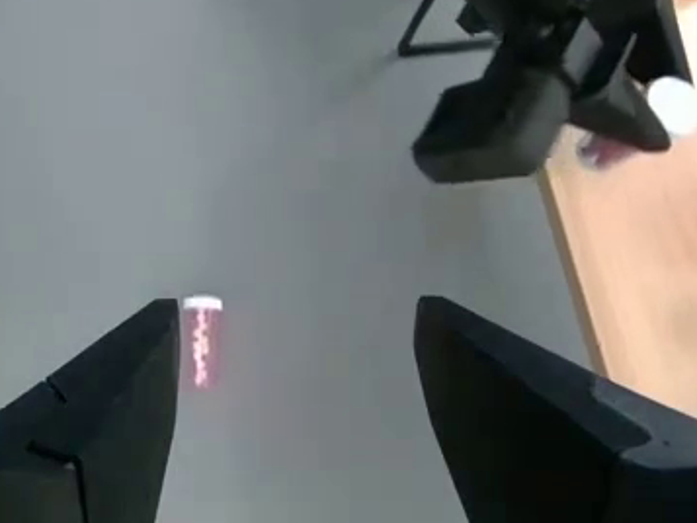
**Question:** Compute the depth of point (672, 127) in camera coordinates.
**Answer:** 29.8 cm.

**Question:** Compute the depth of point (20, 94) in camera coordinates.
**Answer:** 46.7 cm.

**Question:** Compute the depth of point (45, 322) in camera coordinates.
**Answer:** 43.2 cm.

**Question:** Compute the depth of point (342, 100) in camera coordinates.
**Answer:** 52.3 cm.

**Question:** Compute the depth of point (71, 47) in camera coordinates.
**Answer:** 48.5 cm.

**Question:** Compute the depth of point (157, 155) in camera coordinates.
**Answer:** 47.9 cm.

